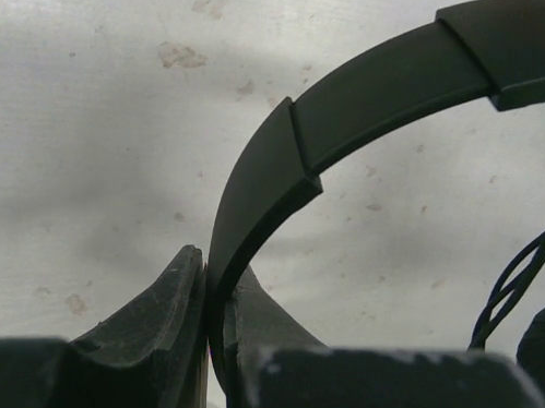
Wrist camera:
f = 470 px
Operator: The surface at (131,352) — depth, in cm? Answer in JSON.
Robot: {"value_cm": 6.8}
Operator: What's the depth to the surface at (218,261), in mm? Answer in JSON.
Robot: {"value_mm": 99}
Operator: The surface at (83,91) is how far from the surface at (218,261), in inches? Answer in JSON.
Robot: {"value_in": 4.8}
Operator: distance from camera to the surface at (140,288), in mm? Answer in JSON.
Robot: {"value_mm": 229}
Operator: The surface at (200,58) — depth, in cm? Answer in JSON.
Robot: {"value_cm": 20.5}
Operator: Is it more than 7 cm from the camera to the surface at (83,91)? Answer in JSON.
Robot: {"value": true}
